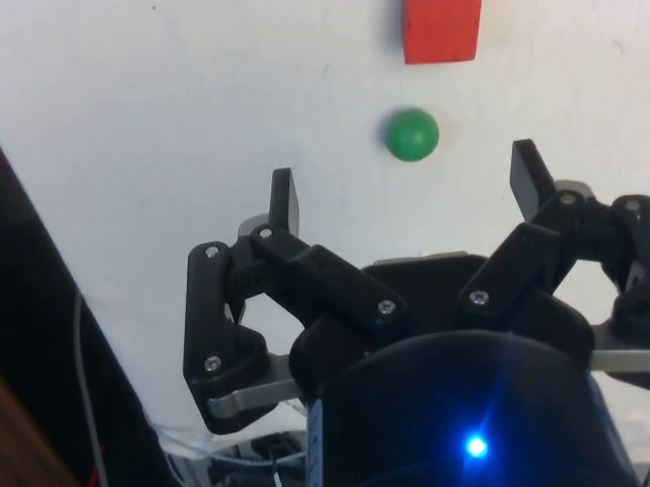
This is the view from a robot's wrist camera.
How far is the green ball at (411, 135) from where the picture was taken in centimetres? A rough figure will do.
Roughly 50 centimeters from the viewpoint.

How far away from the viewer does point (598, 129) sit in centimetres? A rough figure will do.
53 centimeters, roughly.

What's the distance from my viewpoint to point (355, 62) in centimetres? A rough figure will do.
I'd say 50 centimeters.

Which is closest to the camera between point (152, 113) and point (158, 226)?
Point (152, 113) is closest.

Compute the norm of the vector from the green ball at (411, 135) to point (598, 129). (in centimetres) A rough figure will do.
roughly 17 centimeters

